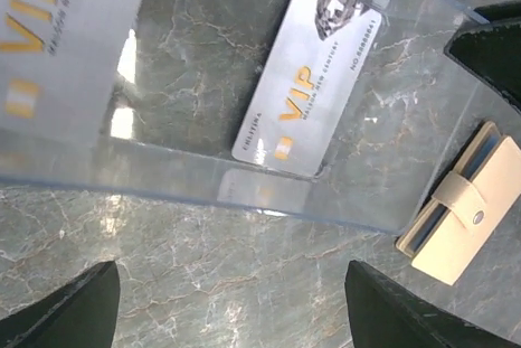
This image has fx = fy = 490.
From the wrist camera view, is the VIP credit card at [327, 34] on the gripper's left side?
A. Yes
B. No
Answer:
B
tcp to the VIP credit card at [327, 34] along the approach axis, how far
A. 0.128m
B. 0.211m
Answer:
A
